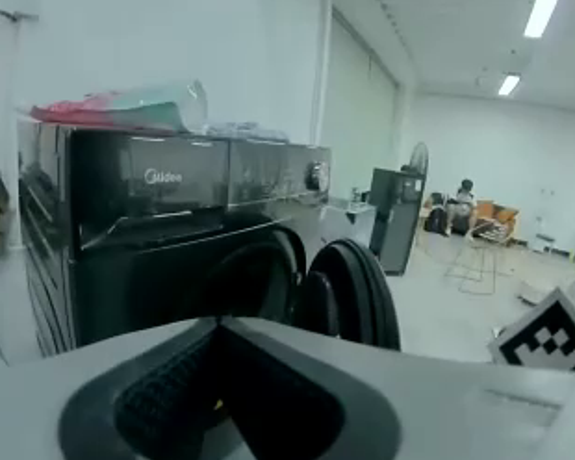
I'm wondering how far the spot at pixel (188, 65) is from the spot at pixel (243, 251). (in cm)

The 3D distance between the spot at pixel (243, 251) and the spot at pixel (188, 65) comes to 99.4 cm.

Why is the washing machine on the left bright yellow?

The washing machine isn't yellow; it's black.

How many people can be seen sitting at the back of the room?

One person

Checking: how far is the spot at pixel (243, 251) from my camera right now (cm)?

The spot at pixel (243, 251) sits 43.9 cm from the camera.

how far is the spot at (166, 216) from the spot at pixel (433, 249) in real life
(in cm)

The spot at (166, 216) lies at a distance from the spot at pixel (433, 249) of about 441.6 cm.

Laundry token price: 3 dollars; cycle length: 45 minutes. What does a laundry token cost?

3 dollars

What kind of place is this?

A large, white-walled indoor room

